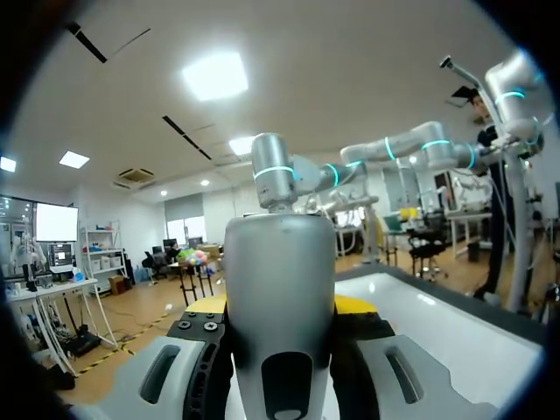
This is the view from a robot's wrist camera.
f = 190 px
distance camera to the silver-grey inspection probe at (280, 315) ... 0.07 m
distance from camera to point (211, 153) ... 3.29 m
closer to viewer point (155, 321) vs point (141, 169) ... point (155, 321)
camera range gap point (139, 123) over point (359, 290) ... 1.12 m
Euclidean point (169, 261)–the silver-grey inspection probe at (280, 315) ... 5.21 m
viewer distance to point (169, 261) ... 4.14 m
